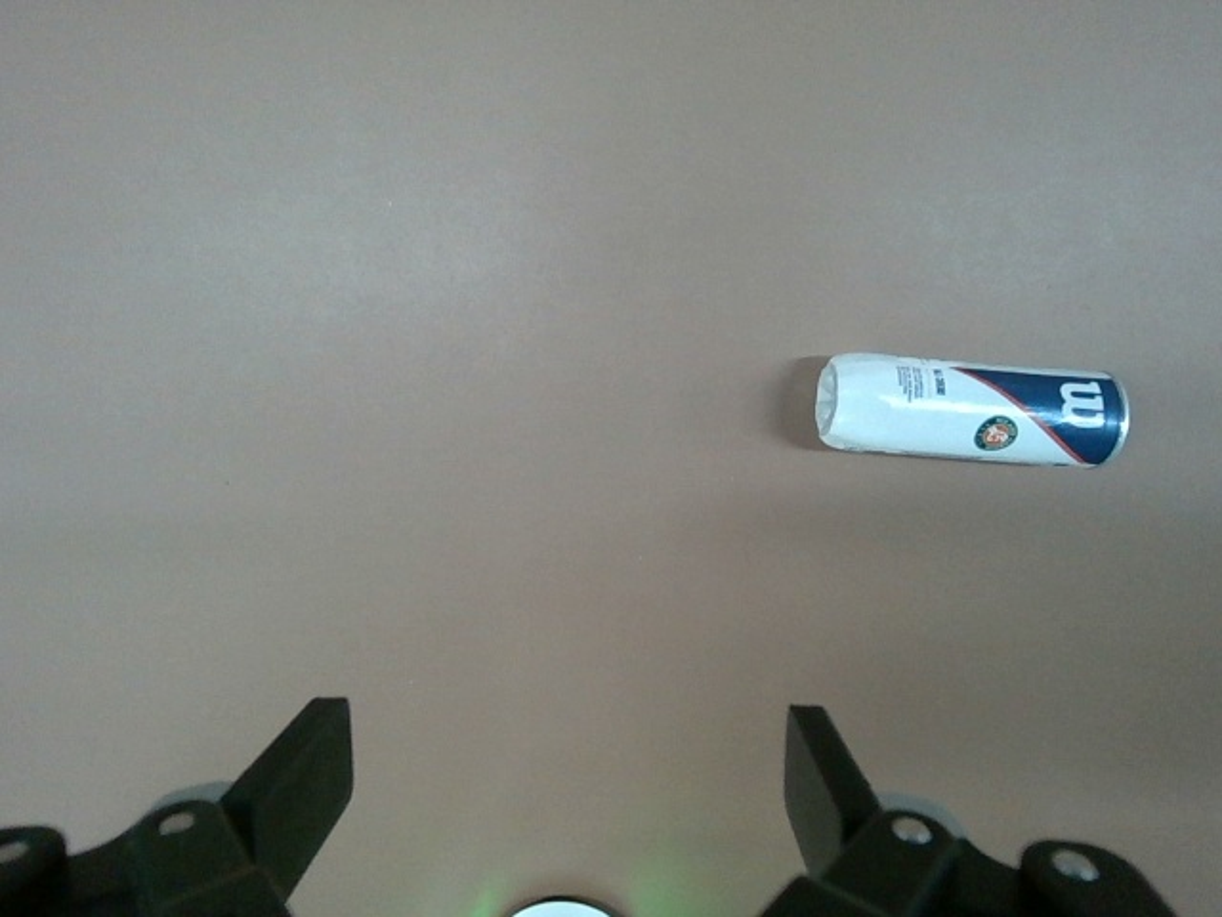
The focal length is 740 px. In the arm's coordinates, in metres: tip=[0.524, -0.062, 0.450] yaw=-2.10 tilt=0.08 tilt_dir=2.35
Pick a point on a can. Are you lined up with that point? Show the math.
Can: pixel (902, 405)
Where the gripper would land: (616, 449)
Gap right in the image ≈ 0.211 m
Gap up in the image ≈ 0.039 m
Image right, in the arm's axes = (cos(yaw), sin(yaw)) = (cos(-2.10), sin(-2.10)) = (-0.505, -0.863)
Image up, in the arm's axes = (-sin(yaw), cos(yaw)) = (0.863, -0.505)
Move = gap right · image right + gap up · image up = 0.211 · (-0.505, -0.863) + 0.039 · (0.863, -0.505) = (-0.073, -0.202) m
New position = tip + move = (0.524, -0.062) + (-0.073, -0.202) = (0.451, -0.264) m
Distance to move = √((-0.073)² + (-0.202)²) = 0.215 m
Lined up (within 0.02 m)? 0.215 ≥ 0.02, so no
